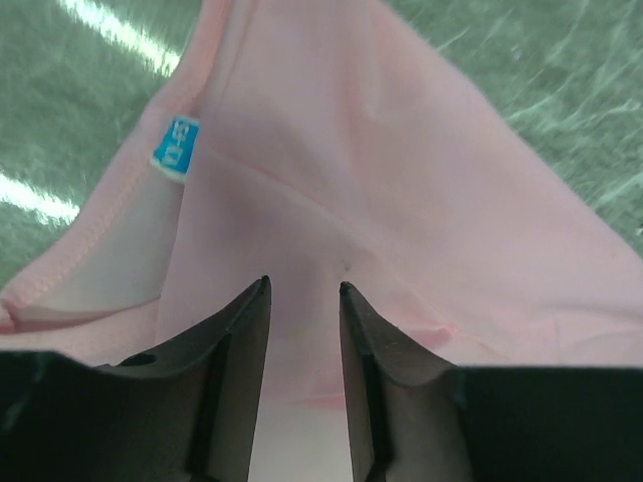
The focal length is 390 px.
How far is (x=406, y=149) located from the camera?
19.6cm

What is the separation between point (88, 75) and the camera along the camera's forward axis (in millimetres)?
142

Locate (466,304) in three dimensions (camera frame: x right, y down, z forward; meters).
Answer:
(0.091, 0.038, 0.244)

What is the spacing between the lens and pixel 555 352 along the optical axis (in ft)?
0.924

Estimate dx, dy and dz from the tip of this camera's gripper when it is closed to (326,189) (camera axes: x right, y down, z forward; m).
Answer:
(0.009, -0.044, 0.038)

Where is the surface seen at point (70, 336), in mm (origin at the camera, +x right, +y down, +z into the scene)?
(-107, 40, 167)

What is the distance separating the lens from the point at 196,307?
18.3 cm

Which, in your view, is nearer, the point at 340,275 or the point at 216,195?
the point at 216,195

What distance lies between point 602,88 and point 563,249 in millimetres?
100

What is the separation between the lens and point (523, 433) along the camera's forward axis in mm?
30

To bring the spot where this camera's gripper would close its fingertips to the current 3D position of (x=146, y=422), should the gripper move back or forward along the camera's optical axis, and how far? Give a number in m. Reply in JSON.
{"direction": "back", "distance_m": 0.097}

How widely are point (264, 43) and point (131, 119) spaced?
0.200 ft

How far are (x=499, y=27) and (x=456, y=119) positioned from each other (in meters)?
0.049

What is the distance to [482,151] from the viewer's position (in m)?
0.212

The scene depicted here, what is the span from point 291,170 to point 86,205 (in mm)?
85

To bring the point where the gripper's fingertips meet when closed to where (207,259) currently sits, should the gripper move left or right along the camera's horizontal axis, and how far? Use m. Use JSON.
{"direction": "left", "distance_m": 0.045}

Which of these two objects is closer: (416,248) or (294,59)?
(294,59)

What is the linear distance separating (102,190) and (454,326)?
0.207 metres

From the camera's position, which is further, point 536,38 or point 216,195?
point 536,38

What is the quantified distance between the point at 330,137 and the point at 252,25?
5.5 centimetres

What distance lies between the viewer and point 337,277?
8.06 inches

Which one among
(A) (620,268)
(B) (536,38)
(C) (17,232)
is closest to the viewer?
(C) (17,232)

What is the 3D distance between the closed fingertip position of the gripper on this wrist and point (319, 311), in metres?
0.061

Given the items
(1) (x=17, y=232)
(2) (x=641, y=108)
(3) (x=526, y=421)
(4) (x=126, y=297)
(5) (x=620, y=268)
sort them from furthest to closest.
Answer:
1. (5) (x=620, y=268)
2. (2) (x=641, y=108)
3. (4) (x=126, y=297)
4. (1) (x=17, y=232)
5. (3) (x=526, y=421)

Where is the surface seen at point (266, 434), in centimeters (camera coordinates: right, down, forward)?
(-3.0, 10.8, 22.1)

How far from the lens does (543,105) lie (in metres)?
0.217

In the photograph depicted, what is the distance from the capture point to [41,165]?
0.145 meters
